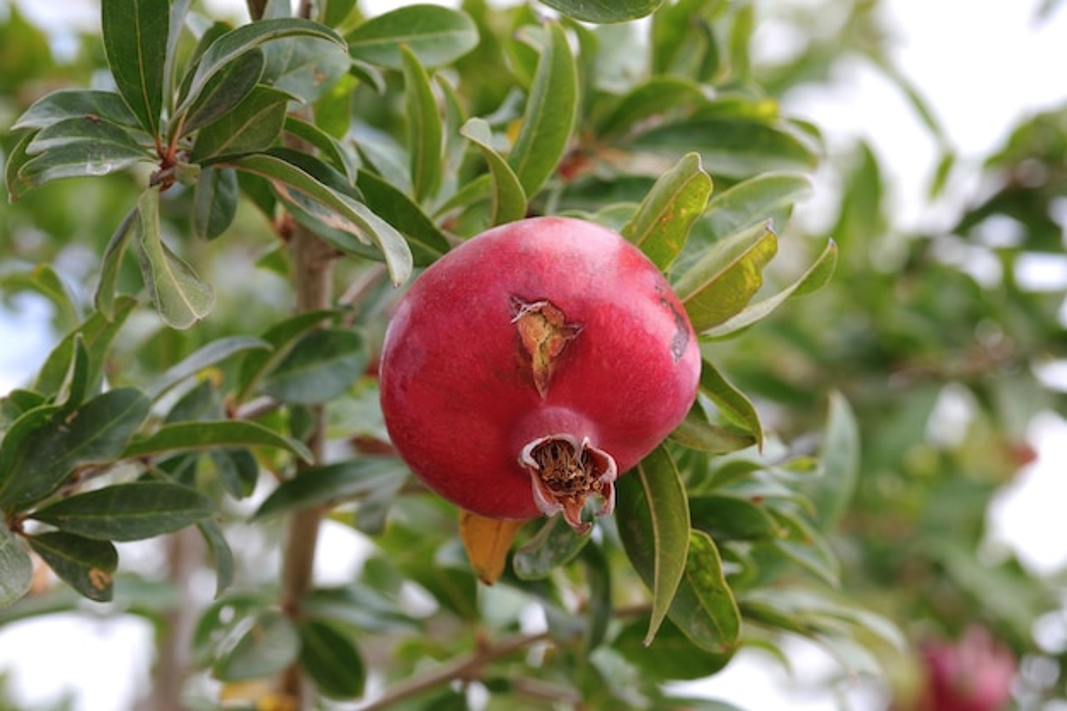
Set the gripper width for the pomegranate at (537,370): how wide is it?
Around 74 millimetres, I'd say.

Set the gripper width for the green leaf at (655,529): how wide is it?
Around 18 millimetres, I'd say.

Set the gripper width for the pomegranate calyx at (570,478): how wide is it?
Around 25 millimetres, I'd say.

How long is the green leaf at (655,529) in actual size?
close to 50 millimetres

